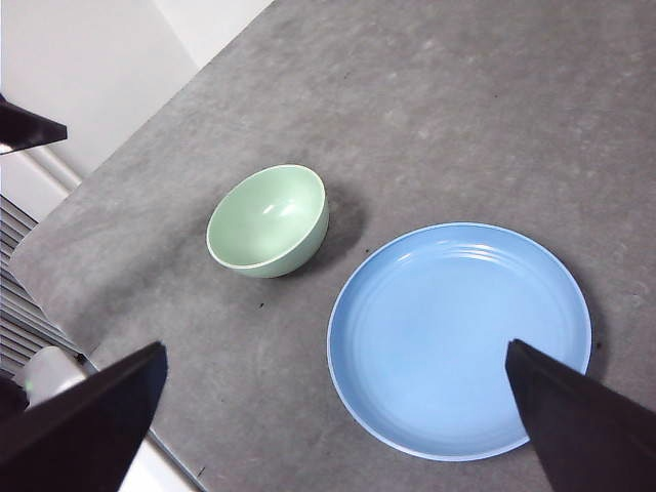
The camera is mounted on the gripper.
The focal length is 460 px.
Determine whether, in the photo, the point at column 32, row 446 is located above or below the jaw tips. below
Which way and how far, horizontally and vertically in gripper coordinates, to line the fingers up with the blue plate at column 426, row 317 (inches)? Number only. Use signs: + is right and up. (3.0, -5.0)
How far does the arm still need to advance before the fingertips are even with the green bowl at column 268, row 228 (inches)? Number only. 16.0
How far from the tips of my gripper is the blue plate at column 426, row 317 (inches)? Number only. 11.0
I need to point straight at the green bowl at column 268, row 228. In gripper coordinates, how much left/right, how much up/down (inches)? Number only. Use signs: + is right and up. (-3.1, -4.1)
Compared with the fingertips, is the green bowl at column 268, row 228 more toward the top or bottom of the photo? top
